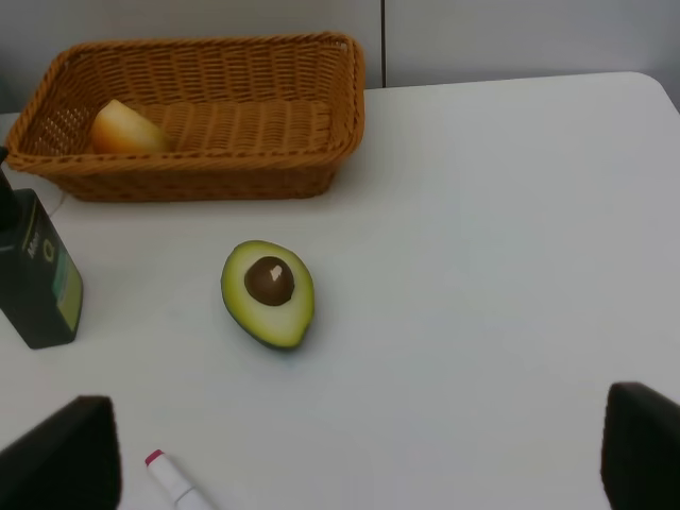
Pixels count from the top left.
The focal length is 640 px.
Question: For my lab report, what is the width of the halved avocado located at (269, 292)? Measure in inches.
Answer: Around 2.8in, I'd say.

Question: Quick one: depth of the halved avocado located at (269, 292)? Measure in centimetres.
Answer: It's 44.0cm away.

